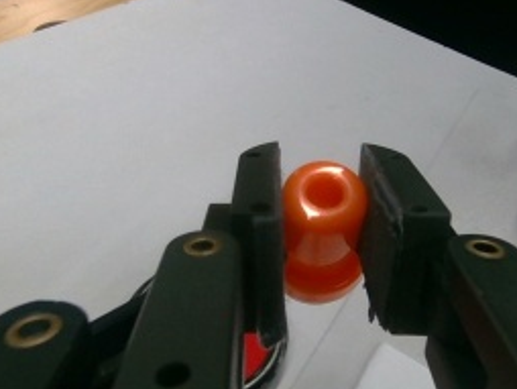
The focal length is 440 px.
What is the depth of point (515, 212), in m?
0.295
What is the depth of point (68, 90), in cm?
28.5
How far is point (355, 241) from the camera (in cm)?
9.8
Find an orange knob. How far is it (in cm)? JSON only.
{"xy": [322, 188], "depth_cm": 9.3}
